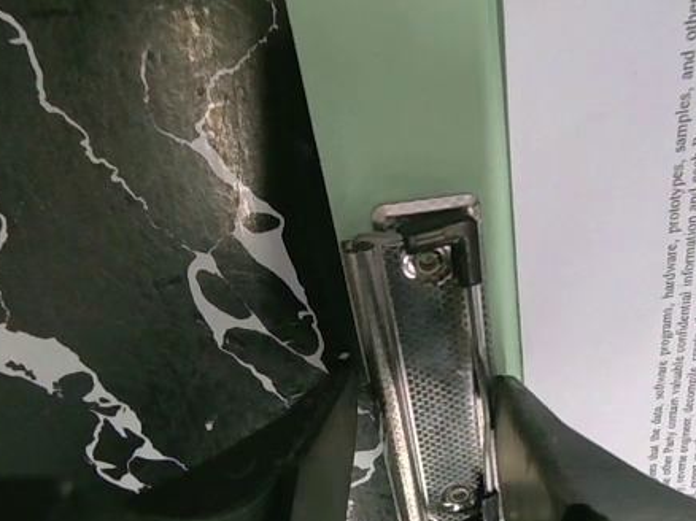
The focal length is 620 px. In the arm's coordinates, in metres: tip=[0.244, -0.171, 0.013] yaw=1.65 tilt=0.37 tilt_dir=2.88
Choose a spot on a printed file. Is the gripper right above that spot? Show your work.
Printed file: pixel (688, 192)
Spot straight below the gripper: (428, 389)
Error right in the picture: about 0.056 m
Error up in the picture: about 0.048 m
Picture right, in the arm's axes = (cos(yaw), sin(yaw)) = (cos(1.65), sin(1.65)) = (-0.079, 0.997)
Picture up, in the arm's axes = (-sin(yaw), cos(yaw)) = (-0.997, -0.079)
Move = error right * picture right + error up * picture up = 0.056 * (-0.079, 0.997) + 0.048 * (-0.997, -0.079) = (-0.052, 0.052) m
Goal = tip + move = (0.244, -0.171) + (-0.052, 0.052) = (0.192, -0.119) m
Distance to move = sqrt((-0.052)^2 + 0.052^2) = 0.074 m
Lined up (within 0.02 m)? 0.074 >= 0.02, so no
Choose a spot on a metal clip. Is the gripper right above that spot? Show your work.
Metal clip: pixel (431, 383)
Spot straight below the gripper: (428, 389)
Error right in the picture: about -0.001 m
Error up in the picture: about 0.006 m
Picture right, in the arm's axes = (cos(yaw), sin(yaw)) = (cos(1.65), sin(1.65)) = (-0.079, 0.997)
Picture up, in the arm's axes = (-sin(yaw), cos(yaw)) = (-0.997, -0.079)
Move = error right * picture right + error up * picture up = -0.001 * (-0.079, 0.997) + 0.006 * (-0.997, -0.079) = (-0.006, -0.001) m
Goal = tip + move = (0.244, -0.171) + (-0.006, -0.001) = (0.238, -0.172) m
Distance to move = sqrt((-0.006)^2 + (-0.001)^2) = 0.006 m
Lined up (within 0.02 m)? 0.006 < 0.02, so yes
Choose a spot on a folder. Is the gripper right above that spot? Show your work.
Folder: pixel (394, 97)
Spot straight below the gripper: (428, 389)
Error right in the picture: about -0.007 m
Error up in the picture: about 0.068 m
Picture right, in the arm's axes = (cos(yaw), sin(yaw)) = (cos(1.65), sin(1.65)) = (-0.079, 0.997)
Picture up, in the arm's axes = (-sin(yaw), cos(yaw)) = (-0.997, -0.079)
Move = error right * picture right + error up * picture up = -0.007 * (-0.079, 0.997) + 0.068 * (-0.997, -0.079) = (-0.067, -0.012) m
Goal = tip + move = (0.244, -0.171) + (-0.067, -0.012) = (0.177, -0.183) m
Distance to move = sqrt((-0.067)^2 + (-0.012)^2) = 0.068 m
Lined up (within 0.02 m)? 0.068 >= 0.02, so no
